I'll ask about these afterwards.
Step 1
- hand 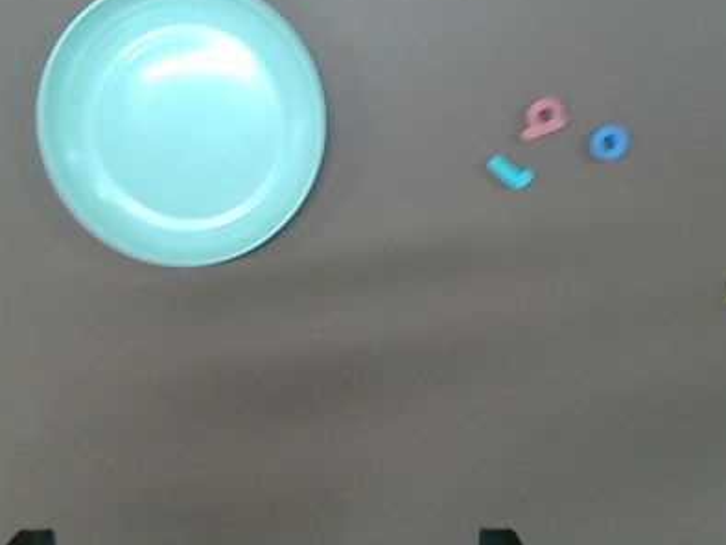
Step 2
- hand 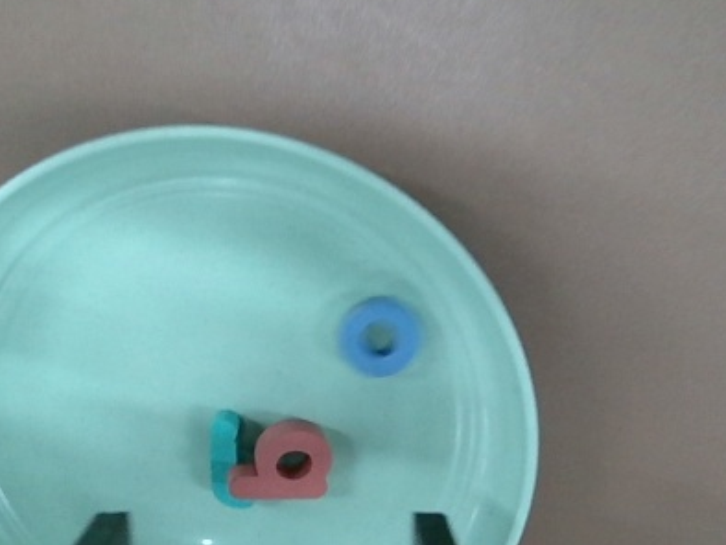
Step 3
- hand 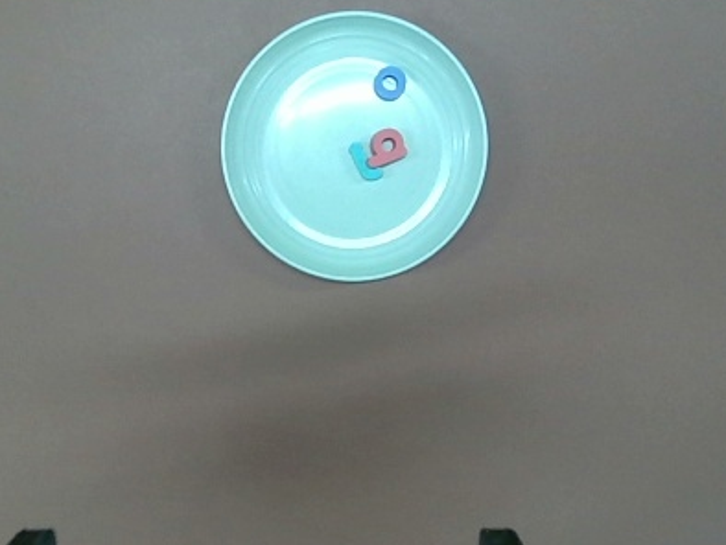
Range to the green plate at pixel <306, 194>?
0.551 m

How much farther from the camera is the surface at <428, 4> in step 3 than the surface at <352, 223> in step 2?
0.334 m

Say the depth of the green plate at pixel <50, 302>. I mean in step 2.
0.218 m

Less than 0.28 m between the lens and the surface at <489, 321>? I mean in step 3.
no

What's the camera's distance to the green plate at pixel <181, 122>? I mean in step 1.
0.503 m

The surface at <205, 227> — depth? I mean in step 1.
0.517 m

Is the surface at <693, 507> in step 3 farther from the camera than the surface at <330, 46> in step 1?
yes

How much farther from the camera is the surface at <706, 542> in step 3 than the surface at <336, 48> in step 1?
0.112 m

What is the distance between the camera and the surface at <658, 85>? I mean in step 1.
0.534 m

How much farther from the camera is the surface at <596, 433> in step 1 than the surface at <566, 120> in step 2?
0.372 m

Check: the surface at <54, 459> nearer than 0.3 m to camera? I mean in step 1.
no

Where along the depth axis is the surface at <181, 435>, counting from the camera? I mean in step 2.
0.233 m

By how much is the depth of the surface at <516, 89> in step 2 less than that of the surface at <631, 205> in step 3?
0.362 m

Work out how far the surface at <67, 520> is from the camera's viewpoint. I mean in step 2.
0.238 m

